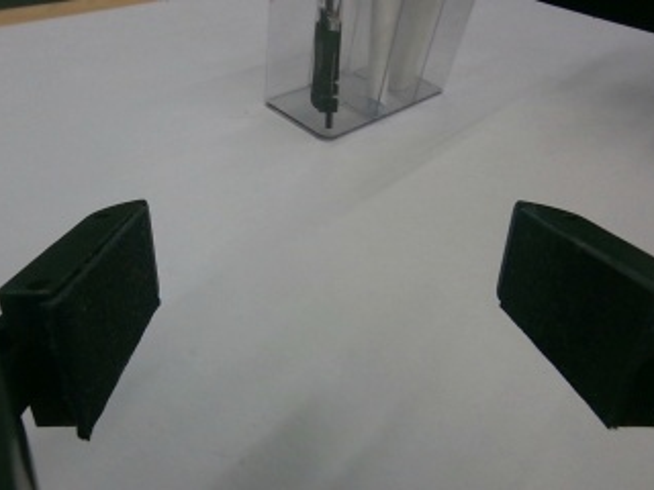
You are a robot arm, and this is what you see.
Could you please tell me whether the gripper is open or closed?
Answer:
The gripper is open, with its two jaws spread wide apart.
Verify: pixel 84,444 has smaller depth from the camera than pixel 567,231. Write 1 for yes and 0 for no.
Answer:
0
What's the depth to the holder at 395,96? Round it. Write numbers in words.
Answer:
twenty-nine centimetres
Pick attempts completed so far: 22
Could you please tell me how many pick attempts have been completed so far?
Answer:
22 pick attempts
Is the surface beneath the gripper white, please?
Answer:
Yes, it is.
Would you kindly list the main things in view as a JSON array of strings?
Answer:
["clear plastic holder", "black pen-like item", "white slender items", "white tabletop", "two black gripper jaws"]
